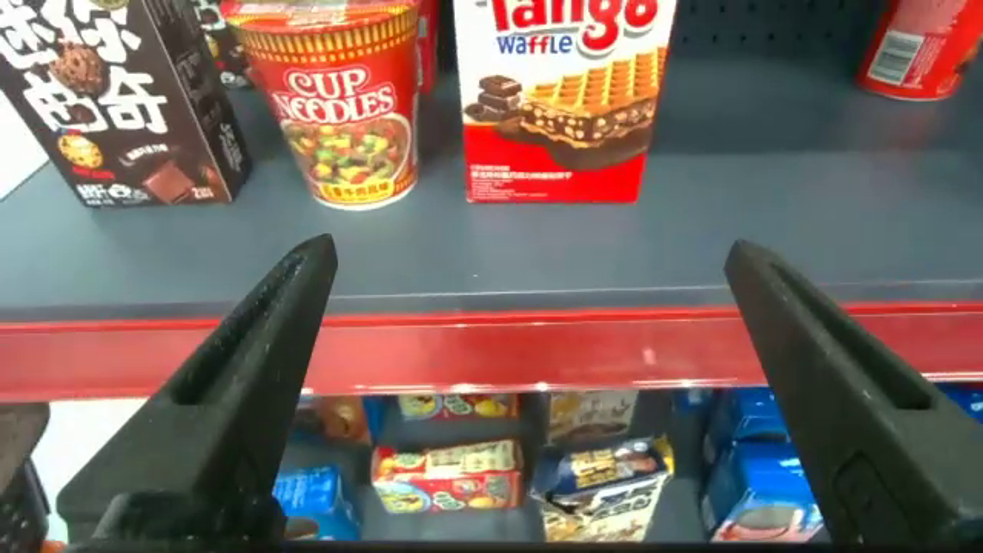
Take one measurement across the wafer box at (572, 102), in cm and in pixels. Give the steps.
Real size ≈ 9.4 cm
Opposite edges: (461, 102), (656, 102)
Apparent size = 656 − 461 = 195 px
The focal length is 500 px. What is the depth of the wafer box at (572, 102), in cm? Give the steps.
Distance = focal length × real size / apparent size = 500 × 9.4 / 195 = 24.1 cm
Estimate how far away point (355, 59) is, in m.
0.22
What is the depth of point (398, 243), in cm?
25.8
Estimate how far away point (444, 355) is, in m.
0.24
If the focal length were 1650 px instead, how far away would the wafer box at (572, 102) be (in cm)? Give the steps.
Distance = focal length × real size / apparent size = 1650 × 9.4 / 195 = 79.5 cm
